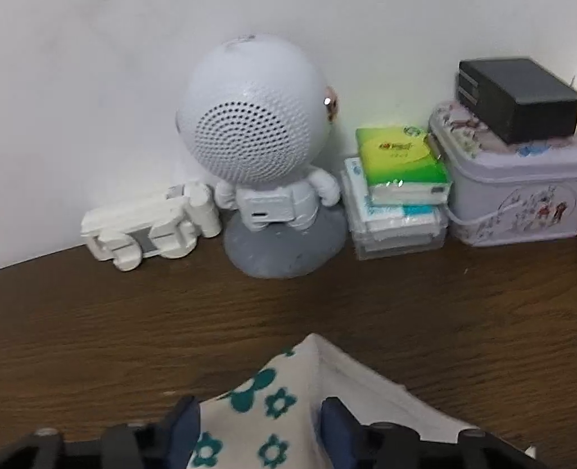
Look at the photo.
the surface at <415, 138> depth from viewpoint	25 centimeters
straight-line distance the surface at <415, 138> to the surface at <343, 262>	9 centimeters
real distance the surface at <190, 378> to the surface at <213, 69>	16 centimeters
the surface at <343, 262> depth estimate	25 centimeters
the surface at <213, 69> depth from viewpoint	19 centimeters
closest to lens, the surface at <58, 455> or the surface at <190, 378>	the surface at <58, 455>
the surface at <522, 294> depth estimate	21 centimeters
